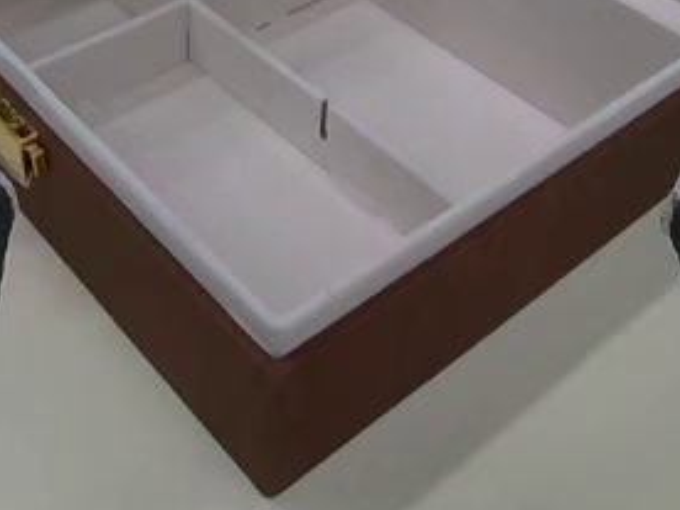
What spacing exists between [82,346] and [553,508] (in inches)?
4.91

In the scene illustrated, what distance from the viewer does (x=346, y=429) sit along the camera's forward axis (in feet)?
0.791

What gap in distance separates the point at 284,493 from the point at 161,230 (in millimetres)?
69

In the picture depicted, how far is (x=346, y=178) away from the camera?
298mm

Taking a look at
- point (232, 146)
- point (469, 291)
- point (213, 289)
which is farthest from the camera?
point (232, 146)

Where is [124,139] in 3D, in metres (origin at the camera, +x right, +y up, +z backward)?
(-0.070, 0.037, -0.308)

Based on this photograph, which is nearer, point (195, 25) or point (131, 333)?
point (131, 333)

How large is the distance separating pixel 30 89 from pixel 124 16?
117 millimetres

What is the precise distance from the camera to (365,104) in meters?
0.326

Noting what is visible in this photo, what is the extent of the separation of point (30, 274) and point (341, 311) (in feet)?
0.354

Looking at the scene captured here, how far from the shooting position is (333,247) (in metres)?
0.281

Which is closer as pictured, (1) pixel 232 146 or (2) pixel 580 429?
(2) pixel 580 429

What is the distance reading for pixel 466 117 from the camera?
325 millimetres

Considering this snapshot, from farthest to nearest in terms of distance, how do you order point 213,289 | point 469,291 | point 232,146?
1. point 232,146
2. point 469,291
3. point 213,289

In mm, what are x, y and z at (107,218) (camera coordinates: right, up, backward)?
(-58, 9, -237)

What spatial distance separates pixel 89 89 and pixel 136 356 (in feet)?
0.330

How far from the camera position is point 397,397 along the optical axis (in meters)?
0.253

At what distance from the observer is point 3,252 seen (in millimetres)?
98

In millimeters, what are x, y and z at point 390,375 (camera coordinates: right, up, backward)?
(12, -29, -240)

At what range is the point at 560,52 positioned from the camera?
12.50 inches

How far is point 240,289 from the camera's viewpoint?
20.7 cm

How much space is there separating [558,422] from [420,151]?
0.321 feet
